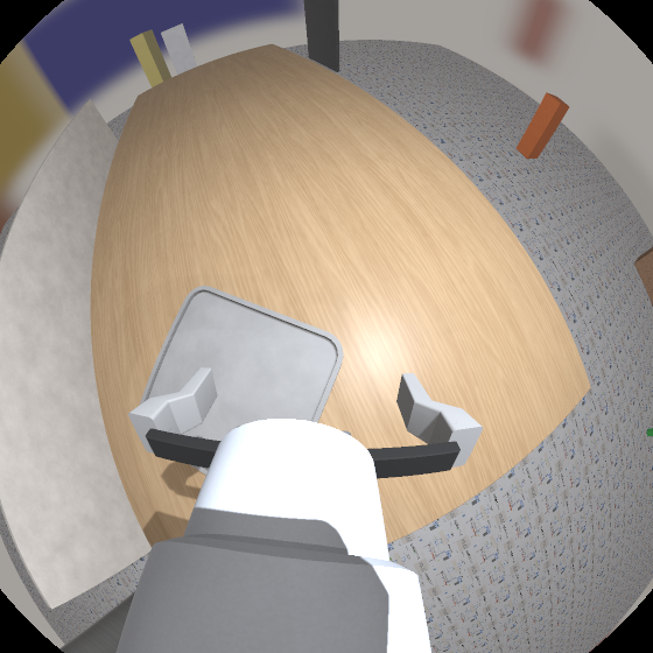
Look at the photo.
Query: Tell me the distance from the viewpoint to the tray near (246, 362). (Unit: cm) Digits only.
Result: 32.9
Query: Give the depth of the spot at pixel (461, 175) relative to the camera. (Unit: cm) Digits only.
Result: 42.4
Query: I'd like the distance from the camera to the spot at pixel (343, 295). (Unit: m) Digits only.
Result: 0.354
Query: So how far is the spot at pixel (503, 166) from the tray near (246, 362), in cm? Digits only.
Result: 206.2
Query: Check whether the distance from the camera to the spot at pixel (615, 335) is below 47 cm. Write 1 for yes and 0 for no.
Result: 0
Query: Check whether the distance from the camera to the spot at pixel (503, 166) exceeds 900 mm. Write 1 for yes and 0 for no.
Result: 1
